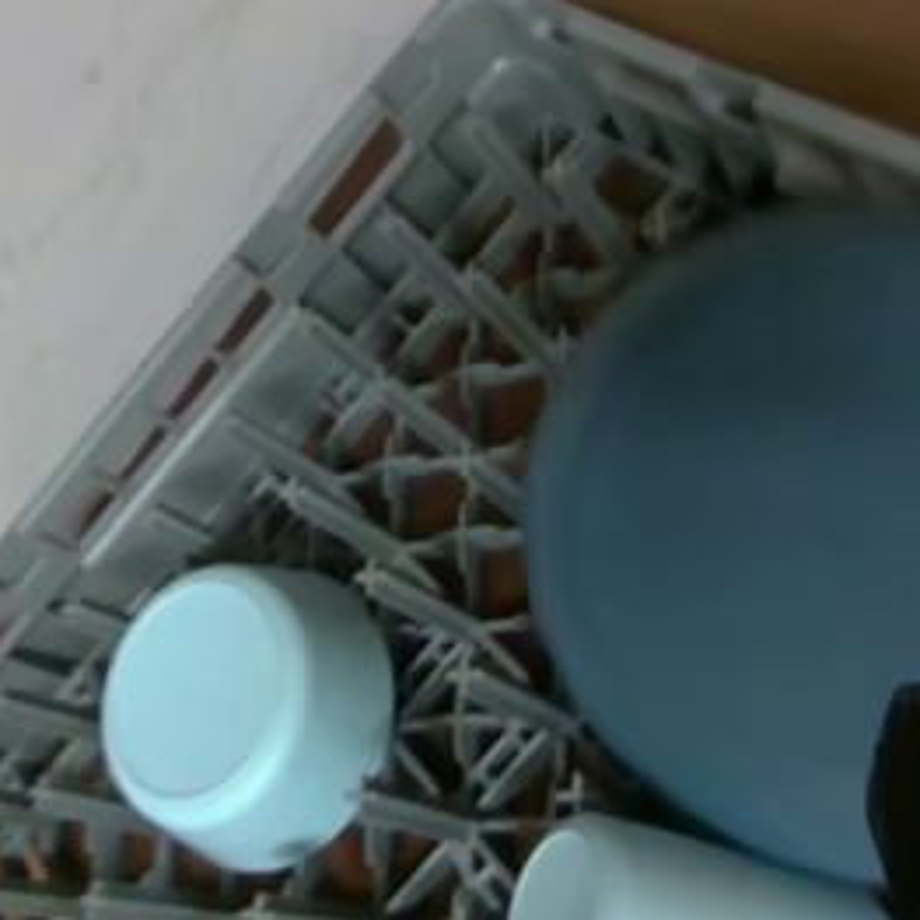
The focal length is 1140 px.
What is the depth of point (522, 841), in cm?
40.7
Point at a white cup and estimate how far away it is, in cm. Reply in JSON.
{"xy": [246, 694], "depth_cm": 40.5}
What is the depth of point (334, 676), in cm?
41.0
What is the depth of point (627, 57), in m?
0.43
